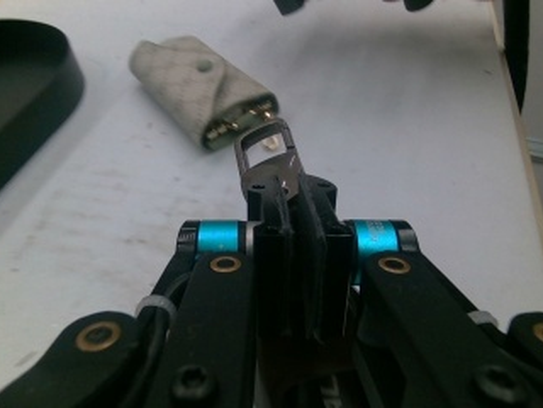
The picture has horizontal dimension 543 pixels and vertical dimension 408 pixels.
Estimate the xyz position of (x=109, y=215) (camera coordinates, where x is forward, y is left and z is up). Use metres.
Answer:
(0.206, 0.092, -0.006)

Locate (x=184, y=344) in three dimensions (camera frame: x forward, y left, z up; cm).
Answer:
(5.5, 1.3, -2.1)

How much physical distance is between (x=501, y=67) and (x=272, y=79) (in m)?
0.173

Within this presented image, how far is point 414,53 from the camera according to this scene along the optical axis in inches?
11.87

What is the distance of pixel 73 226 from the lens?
201 millimetres

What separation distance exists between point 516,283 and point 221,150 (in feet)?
0.572

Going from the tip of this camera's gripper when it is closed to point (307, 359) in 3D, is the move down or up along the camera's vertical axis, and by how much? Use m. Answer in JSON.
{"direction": "down", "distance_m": 0.031}

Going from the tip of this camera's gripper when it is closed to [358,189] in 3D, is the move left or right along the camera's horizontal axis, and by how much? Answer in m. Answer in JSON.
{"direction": "right", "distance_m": 0.045}

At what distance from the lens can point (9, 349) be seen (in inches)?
6.27

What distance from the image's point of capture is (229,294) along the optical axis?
0.066 m

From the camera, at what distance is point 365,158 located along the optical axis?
23.0 cm

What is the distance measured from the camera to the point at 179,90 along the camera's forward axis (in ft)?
0.766

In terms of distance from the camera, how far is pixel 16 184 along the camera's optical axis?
8.71 inches

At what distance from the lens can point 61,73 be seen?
0.248 metres

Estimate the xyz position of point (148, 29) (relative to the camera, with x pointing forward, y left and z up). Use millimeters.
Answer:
(343, 117, 165)

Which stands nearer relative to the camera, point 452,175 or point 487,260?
point 487,260

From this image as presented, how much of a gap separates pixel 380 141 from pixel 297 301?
17.0cm

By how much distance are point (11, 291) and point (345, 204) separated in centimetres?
17.9

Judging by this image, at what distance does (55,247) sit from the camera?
19.3 cm

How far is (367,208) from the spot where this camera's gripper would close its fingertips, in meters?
0.104

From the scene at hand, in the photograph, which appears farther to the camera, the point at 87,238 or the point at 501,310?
the point at 87,238

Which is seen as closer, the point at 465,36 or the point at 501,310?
the point at 501,310

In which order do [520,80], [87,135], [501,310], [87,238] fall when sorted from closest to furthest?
1. [501,310]
2. [87,238]
3. [87,135]
4. [520,80]

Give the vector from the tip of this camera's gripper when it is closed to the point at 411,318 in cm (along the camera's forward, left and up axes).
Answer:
(-5.3, -1.8, -1.1)

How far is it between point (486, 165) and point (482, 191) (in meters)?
0.021

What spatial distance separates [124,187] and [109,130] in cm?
5.9

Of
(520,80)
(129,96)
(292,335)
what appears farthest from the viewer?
(520,80)
